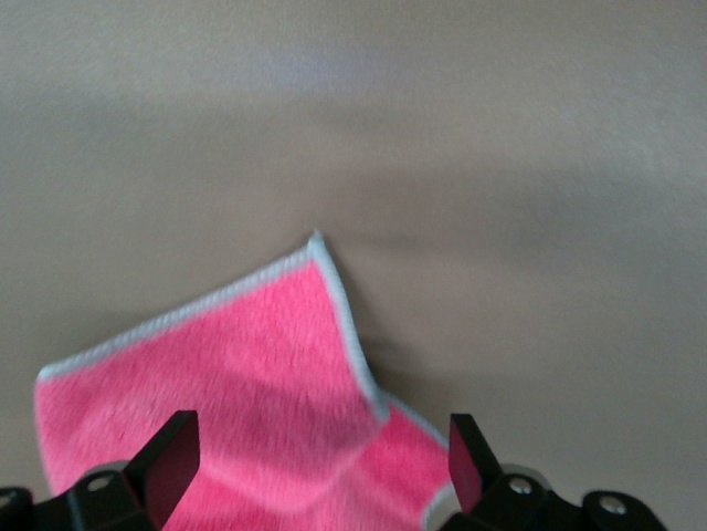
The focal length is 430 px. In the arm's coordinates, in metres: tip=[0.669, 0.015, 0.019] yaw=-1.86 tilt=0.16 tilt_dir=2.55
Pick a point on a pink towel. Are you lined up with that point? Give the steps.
Pink towel: pixel (310, 448)
Spot straight below the gripper: (328, 422)
Offset right in the image ≈ -0.007 m
Offset up in the image ≈ -0.011 m
Image right, in the arm's axes = (cos(yaw), sin(yaw)) = (cos(-1.86), sin(-1.86)) = (-0.285, -0.958)
Image up, in the arm's axes = (-sin(yaw), cos(yaw)) = (0.958, -0.285)
Move = offset right × image right + offset up × image up = -0.007 × (-0.285, -0.958) + (-0.011) × (0.958, -0.285) = (-0.009, 0.010) m
Target = tip + move = (0.669, 0.015) + (-0.009, 0.010) = (0.660, 0.025) m
Distance to move = √((-0.009)² + 0.010²) = 0.013 m
Lined up (within 0.02 m)? 0.013 < 0.02, so yes
